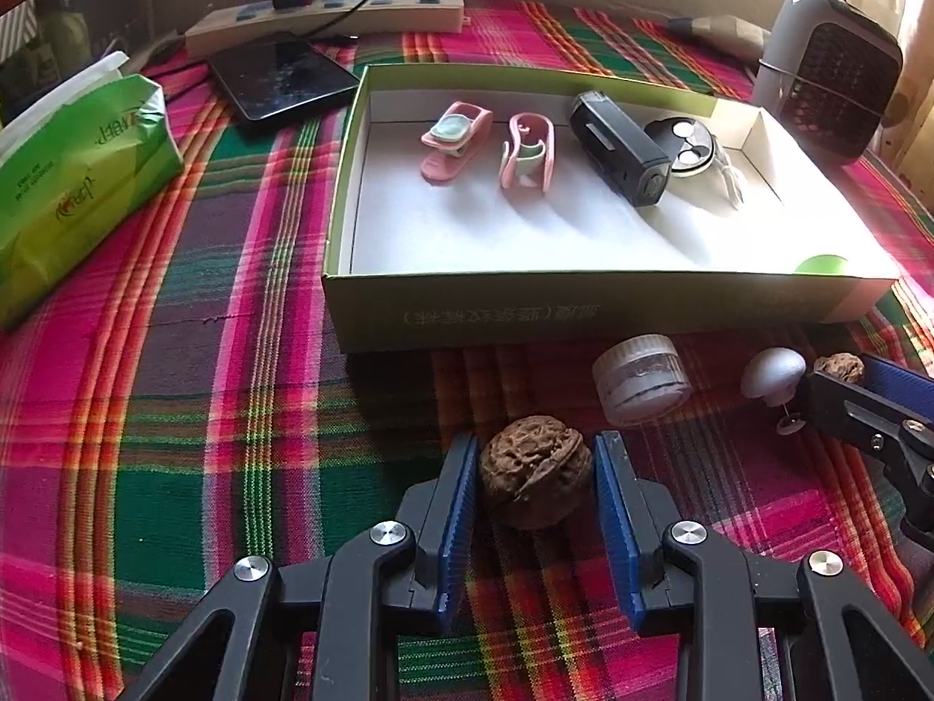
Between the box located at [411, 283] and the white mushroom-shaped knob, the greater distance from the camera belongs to the white mushroom-shaped knob.
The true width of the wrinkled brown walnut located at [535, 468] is 2.9 cm.
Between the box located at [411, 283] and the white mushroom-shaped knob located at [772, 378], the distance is 12.0 cm.
